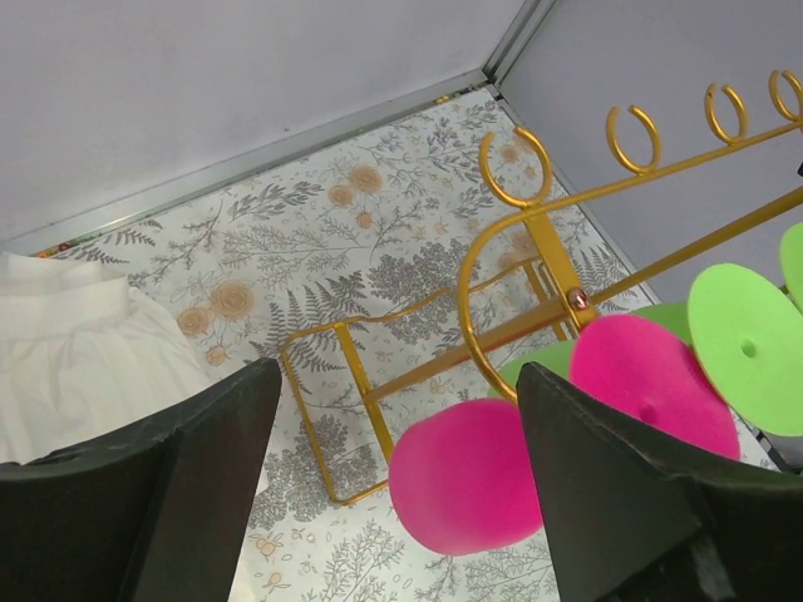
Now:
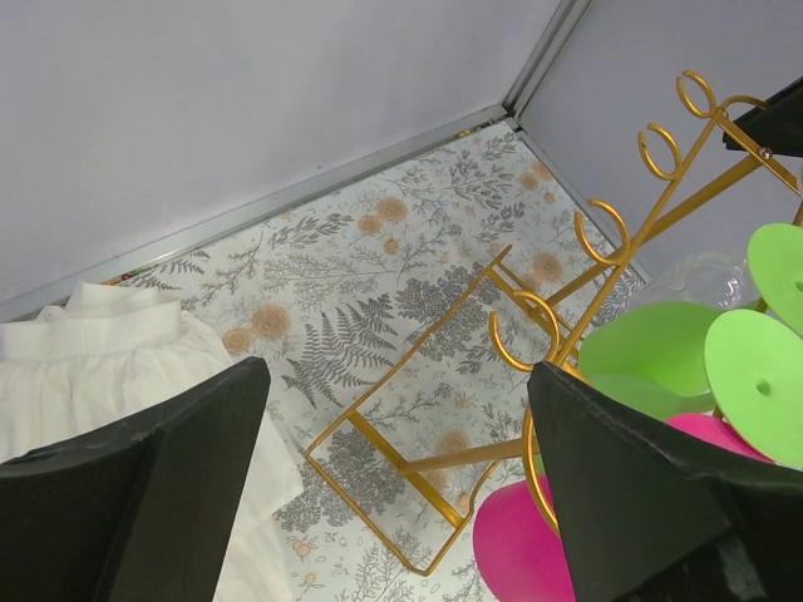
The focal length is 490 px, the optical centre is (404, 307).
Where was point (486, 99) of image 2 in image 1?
[465, 63]
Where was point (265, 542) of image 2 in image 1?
hidden
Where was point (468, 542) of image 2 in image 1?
hidden
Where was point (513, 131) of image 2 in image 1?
[494, 99]
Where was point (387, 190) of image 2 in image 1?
[359, 157]
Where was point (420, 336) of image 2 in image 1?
[394, 318]
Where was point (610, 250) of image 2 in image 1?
[589, 231]
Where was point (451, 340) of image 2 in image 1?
[426, 322]
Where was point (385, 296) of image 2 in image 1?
[357, 274]
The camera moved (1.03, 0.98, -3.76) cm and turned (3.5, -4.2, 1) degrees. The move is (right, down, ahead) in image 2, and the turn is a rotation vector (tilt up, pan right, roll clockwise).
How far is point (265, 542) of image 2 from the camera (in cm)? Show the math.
Match in image 1: hidden, so can't triangulate
Estimated depth ≈ 42.6 cm
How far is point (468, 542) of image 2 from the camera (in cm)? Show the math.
Match in image 1: hidden, so can't triangulate
Estimated depth ≈ 48.6 cm
